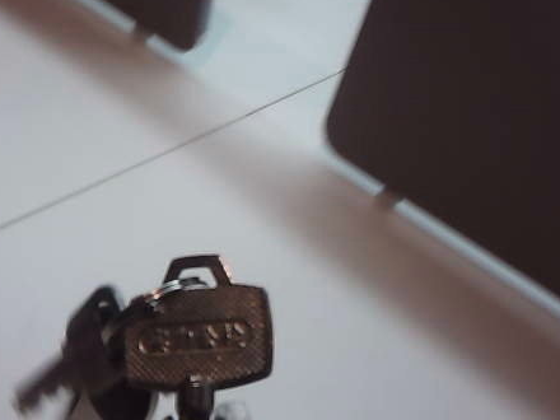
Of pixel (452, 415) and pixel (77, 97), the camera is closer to pixel (452, 415).
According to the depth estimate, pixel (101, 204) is 0.521 m from the camera.
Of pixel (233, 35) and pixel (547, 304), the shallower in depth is pixel (547, 304).
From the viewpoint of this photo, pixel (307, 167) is 0.652 m away.
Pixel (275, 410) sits 0.415 m from the camera.
